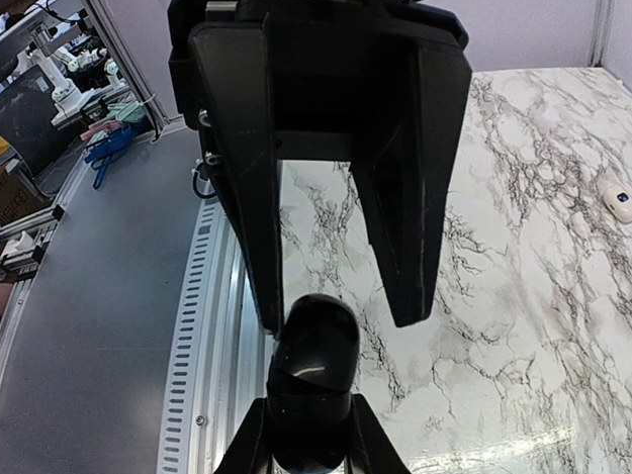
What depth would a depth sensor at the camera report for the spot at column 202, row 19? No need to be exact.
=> approx. 0.09 m
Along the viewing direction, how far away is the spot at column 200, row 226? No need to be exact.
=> approx. 0.47 m
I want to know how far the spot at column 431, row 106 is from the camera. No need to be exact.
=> approx. 0.09 m
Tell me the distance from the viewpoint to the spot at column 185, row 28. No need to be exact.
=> approx. 0.09 m
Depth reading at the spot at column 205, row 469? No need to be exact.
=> approx. 0.27 m
